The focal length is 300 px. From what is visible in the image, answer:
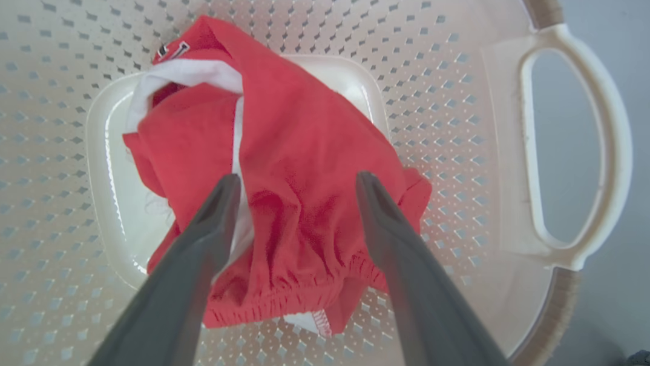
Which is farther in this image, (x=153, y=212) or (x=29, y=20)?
(x=153, y=212)

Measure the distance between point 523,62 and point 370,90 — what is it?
0.127 metres

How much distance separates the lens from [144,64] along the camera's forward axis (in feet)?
0.702

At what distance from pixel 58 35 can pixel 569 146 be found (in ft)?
1.458

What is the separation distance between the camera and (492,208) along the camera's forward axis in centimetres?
20.6

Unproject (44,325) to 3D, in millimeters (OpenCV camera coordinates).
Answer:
(-148, 76, 147)

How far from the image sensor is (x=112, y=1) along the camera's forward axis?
144 millimetres

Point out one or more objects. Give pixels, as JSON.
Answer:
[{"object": "clothes", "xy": [290, 172]}]

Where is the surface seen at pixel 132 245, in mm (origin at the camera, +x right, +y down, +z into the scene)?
(-156, 51, 234)

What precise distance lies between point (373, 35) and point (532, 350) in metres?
0.219

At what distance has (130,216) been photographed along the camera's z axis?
0.234 metres

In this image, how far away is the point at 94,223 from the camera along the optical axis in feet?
0.661

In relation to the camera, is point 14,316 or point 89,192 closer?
point 14,316

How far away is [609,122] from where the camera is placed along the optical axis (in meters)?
0.141

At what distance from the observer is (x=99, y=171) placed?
211 millimetres

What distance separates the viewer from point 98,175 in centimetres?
21.0

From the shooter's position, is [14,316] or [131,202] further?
[131,202]

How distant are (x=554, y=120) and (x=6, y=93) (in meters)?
0.440
